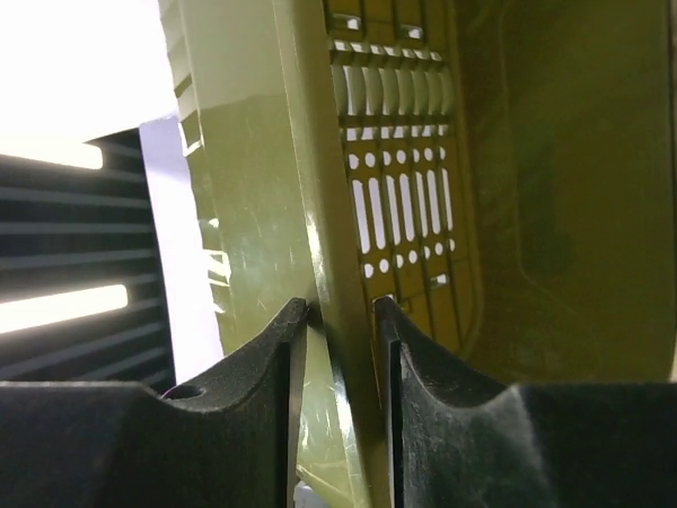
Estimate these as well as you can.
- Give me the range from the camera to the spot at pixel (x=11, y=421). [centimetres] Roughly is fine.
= 3
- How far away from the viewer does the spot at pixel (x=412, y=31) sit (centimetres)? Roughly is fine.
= 19
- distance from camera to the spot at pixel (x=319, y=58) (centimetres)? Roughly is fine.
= 12
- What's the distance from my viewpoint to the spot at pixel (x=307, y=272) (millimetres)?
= 143
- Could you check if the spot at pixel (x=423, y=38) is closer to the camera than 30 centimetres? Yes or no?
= Yes
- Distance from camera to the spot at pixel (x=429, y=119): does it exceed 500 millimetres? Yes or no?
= No
